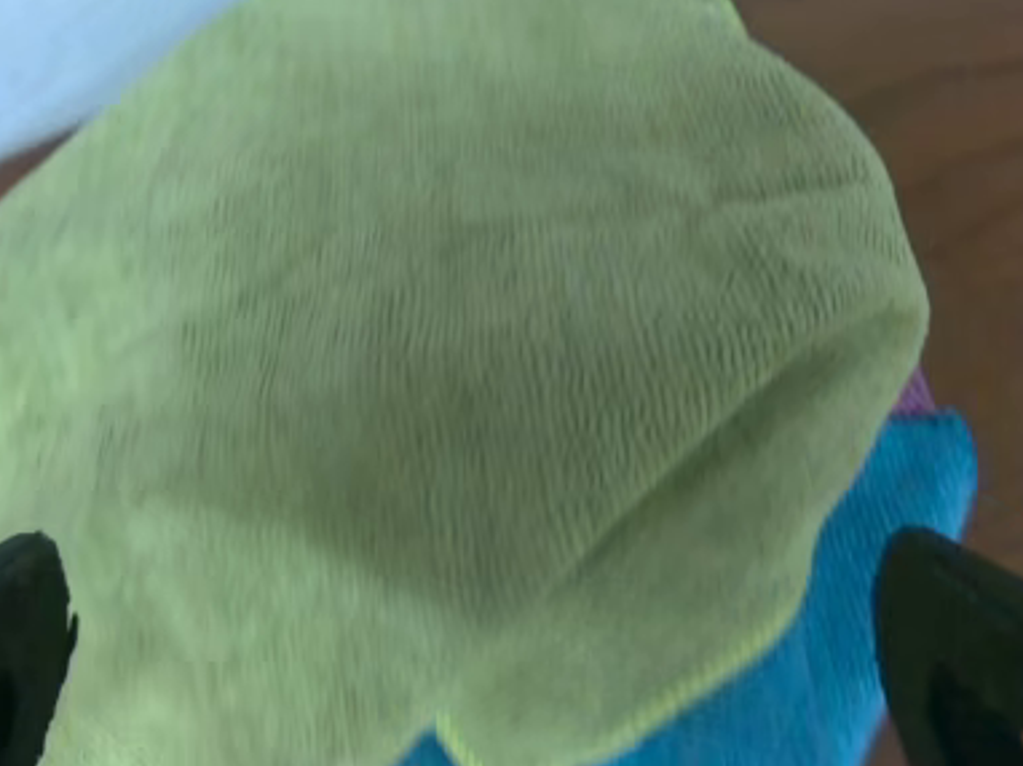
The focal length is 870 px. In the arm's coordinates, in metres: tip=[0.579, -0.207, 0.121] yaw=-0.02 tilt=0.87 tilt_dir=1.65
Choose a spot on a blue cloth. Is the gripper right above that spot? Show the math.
Blue cloth: at (794, 713)
Going straight down, the gripper lands at: (499, 632)
Error right in the image ~ 0.054 m
Error up in the image ~ -0.013 m
Image right, in the arm's axes = (cos(yaw), sin(yaw)) = (cos(-0.02), sin(-0.02)) = (1.000, -0.020)
Image up, in the arm's axes = (-sin(yaw), cos(yaw)) = (0.020, 1.000)
Move = error right * image right + error up * image up = 0.054 * (1.000, -0.020) + (-0.013) * (0.020, 1.000) = (0.054, -0.014) m
New position = tip + move = (0.579, -0.207) + (0.054, -0.014) = (0.633, -0.221) m
Distance to move = sqrt(0.054**2 + (-0.014)**2) = 0.056 m
Lined up (within 0.02 m)? 0.056 >= 0.02, so no
